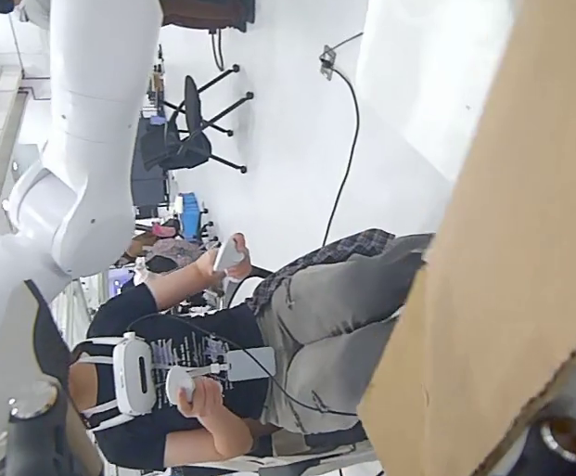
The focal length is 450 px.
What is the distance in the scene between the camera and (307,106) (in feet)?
7.007

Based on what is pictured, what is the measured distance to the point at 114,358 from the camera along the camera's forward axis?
924mm

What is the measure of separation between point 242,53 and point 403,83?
2.767 meters

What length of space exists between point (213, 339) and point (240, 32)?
2493mm

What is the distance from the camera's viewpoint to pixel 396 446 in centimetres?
21.9

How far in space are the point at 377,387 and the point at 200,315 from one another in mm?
890

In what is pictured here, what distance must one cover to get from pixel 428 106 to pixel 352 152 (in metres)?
1.382

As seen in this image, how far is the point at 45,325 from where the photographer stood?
0.330 ft

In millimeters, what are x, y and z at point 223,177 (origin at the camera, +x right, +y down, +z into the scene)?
(-551, -493, 3677)

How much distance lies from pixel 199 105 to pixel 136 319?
256.9 cm

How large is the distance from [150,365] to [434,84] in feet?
2.735

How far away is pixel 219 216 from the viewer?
12.972 feet

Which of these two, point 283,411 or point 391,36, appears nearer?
point 391,36

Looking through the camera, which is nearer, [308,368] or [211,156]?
[308,368]

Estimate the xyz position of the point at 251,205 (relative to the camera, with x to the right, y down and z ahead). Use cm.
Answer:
(-26.4, -22.1, 308.3)

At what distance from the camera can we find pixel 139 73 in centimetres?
38.3

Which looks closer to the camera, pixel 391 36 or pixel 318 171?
pixel 391 36

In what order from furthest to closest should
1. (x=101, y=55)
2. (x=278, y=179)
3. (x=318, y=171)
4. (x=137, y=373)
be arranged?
(x=278, y=179) > (x=318, y=171) > (x=137, y=373) > (x=101, y=55)

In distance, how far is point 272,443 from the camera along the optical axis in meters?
1.112

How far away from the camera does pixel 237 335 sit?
103.6 cm

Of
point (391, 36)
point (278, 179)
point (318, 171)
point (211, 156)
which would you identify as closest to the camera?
point (391, 36)

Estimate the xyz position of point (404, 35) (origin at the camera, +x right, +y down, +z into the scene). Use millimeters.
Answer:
(113, -198, 441)

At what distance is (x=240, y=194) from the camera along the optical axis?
330.4 centimetres
